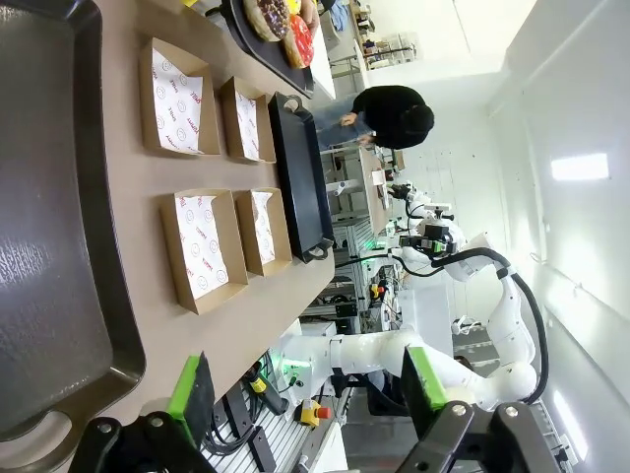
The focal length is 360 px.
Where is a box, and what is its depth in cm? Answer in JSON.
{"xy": [223, 212], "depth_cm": 50.6}
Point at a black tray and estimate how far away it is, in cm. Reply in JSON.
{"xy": [300, 171], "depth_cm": 87.8}
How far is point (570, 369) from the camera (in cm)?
260.8
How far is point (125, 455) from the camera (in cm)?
8.1
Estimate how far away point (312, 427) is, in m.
1.107
